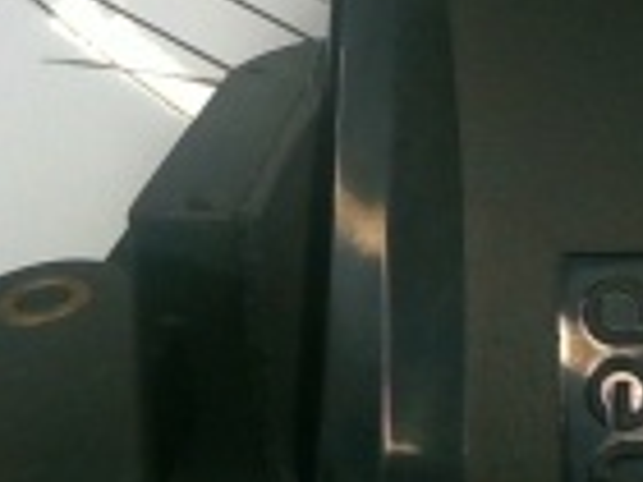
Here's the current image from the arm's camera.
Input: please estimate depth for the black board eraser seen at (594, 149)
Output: 0.081 m.
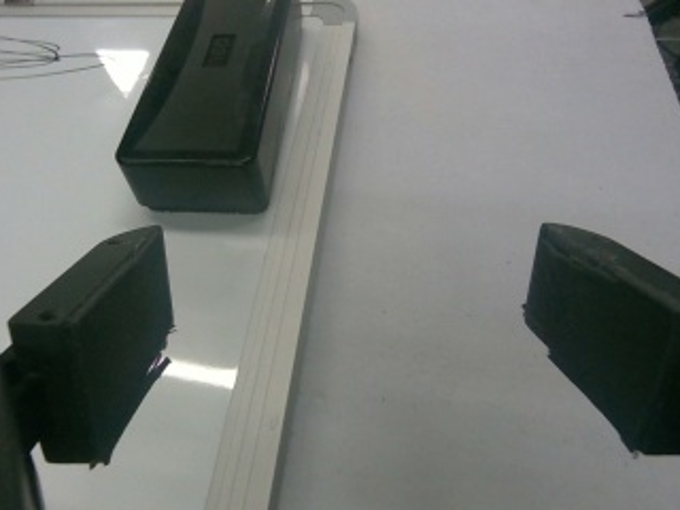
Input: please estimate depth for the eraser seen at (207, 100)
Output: 0.170 m.
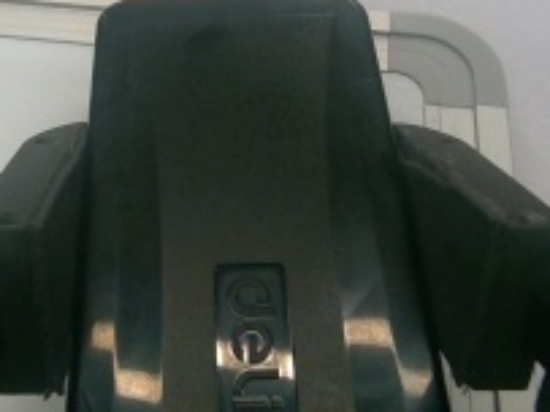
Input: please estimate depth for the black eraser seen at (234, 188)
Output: 0.085 m.
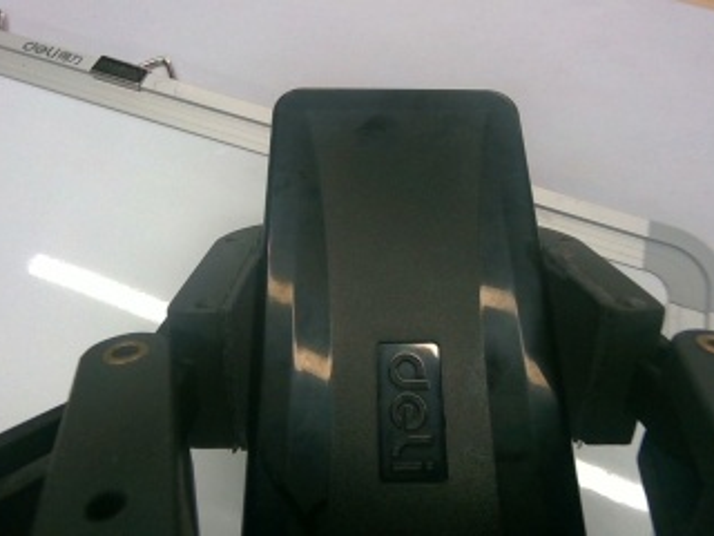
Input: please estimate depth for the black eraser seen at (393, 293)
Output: 0.083 m.
